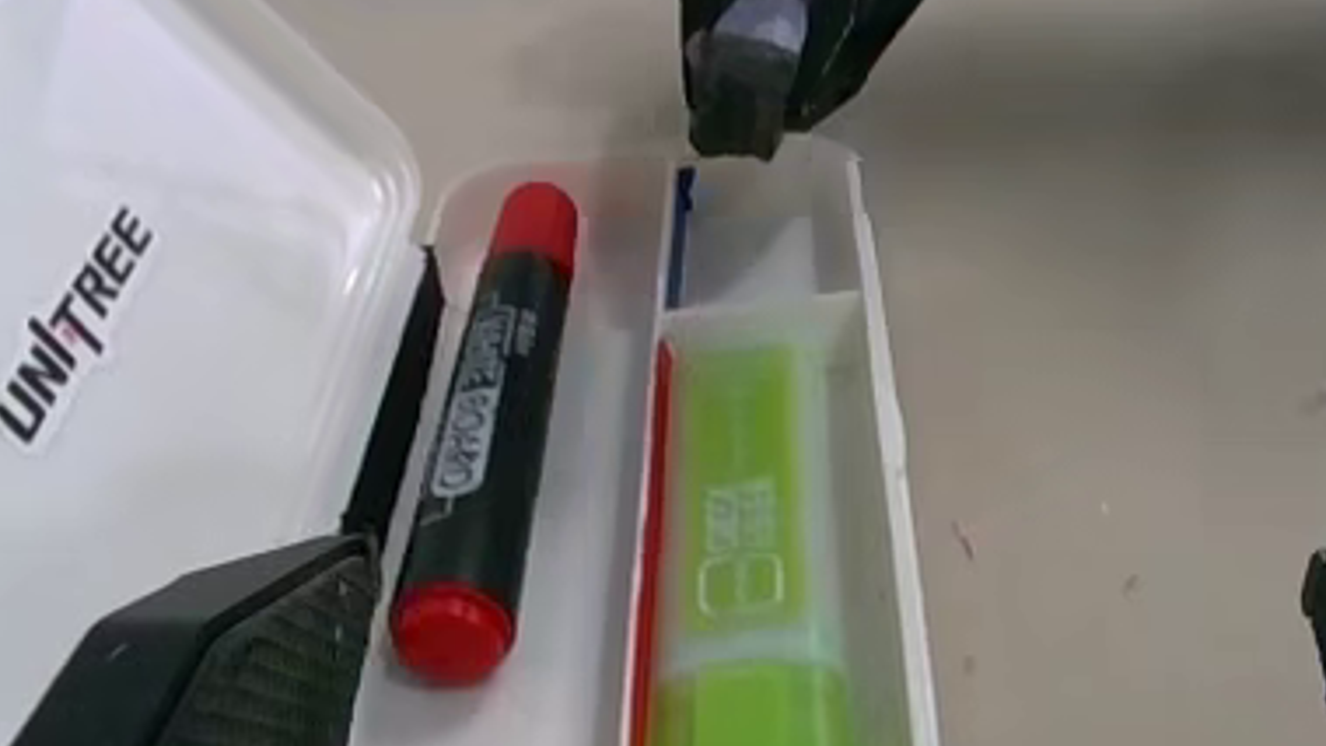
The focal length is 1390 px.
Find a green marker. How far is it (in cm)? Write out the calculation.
Location: (750, 740)
Endpoints: (659, 653), (841, 653)
Size in pixels = 841 - 659 = 182 px
Real size ≈ 2.5 cm
Distance = focal length * real size / size in pixels = 1390 * 2.5 / 182 = 19.1 cm
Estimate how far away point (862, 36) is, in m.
0.23
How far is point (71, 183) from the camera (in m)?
0.20
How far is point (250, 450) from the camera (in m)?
0.20
